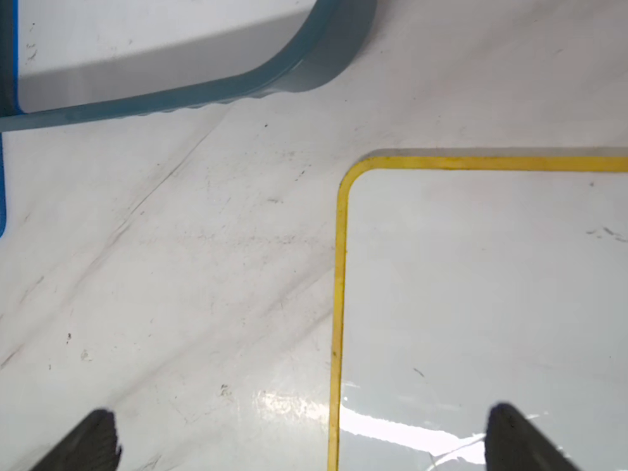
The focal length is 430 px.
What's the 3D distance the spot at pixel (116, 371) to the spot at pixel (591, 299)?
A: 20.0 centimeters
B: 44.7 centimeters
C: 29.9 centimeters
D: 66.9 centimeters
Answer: C
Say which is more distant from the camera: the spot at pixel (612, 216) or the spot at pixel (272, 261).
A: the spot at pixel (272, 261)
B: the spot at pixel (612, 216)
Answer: A
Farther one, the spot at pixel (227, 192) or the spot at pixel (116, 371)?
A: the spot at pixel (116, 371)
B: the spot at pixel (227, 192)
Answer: A
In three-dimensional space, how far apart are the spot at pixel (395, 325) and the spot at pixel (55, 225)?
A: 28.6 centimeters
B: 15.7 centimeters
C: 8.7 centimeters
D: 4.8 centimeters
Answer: A
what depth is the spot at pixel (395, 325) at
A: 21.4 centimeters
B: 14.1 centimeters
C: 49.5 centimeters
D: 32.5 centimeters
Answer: A
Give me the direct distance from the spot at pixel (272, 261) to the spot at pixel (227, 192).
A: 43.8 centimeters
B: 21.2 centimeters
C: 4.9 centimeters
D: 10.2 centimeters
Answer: C
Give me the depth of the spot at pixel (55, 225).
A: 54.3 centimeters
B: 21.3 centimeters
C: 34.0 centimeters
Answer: C
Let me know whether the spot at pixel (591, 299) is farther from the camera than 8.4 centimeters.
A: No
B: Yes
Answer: B
